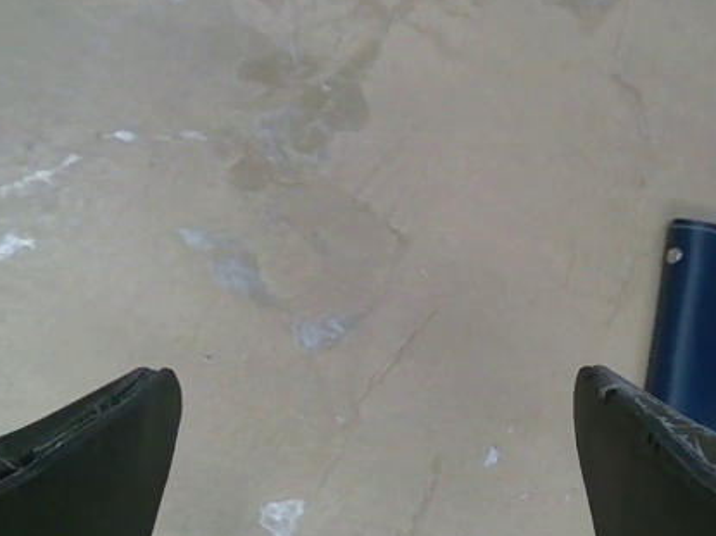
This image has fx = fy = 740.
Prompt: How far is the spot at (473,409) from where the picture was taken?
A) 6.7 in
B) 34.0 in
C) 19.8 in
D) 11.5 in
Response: D

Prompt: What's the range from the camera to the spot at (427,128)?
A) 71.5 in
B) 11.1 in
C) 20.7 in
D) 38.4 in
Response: B

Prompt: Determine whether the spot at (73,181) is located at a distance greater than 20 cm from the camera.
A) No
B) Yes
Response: B

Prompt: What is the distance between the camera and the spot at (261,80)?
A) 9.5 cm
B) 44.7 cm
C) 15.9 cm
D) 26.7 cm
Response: D

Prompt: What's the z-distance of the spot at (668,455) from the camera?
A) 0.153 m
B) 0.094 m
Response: B

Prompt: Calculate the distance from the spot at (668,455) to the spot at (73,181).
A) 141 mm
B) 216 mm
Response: B

